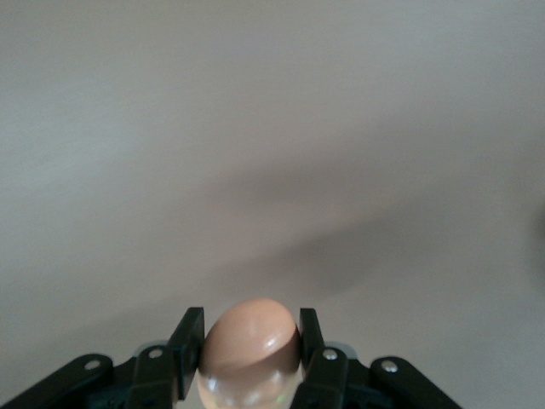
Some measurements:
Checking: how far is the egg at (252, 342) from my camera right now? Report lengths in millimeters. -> 136 mm
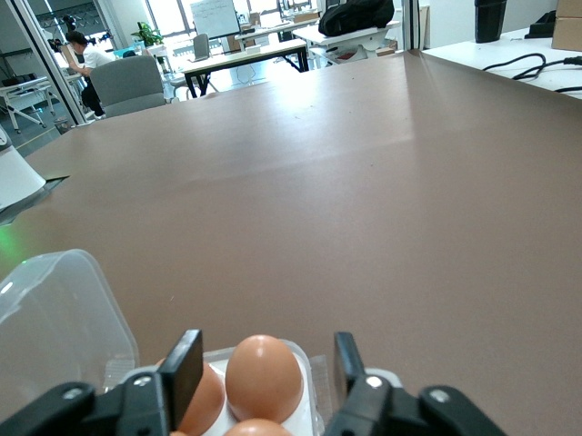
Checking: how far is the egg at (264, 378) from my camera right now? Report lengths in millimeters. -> 172 mm
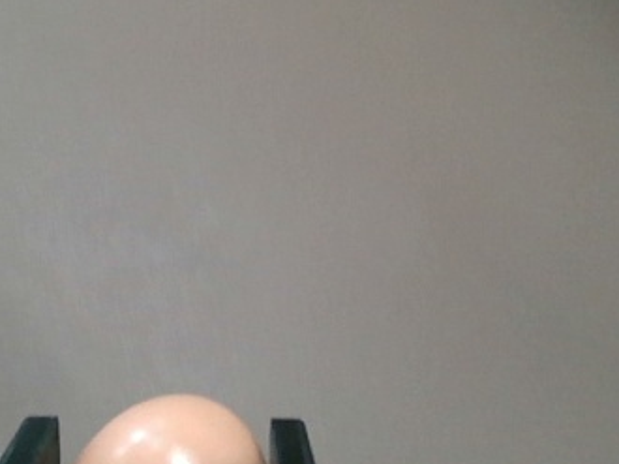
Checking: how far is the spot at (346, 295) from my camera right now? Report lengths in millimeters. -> 284 mm
